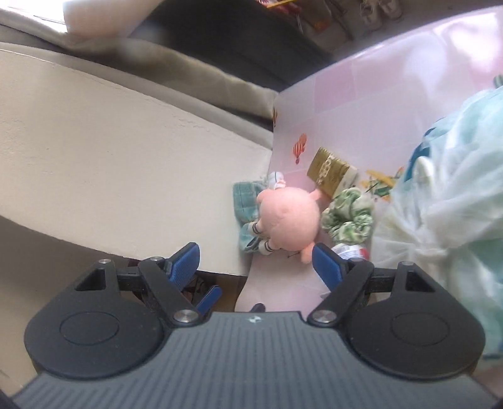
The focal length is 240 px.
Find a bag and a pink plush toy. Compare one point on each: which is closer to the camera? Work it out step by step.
Bag: at (442, 220), depth ≈ 13.0 cm
Pink plush toy: at (289, 219), depth ≈ 32.8 cm
Depths: 13.0 < 32.8
Answer: bag
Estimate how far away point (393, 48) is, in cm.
28.9
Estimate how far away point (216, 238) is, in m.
0.454
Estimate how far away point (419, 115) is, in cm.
24.7
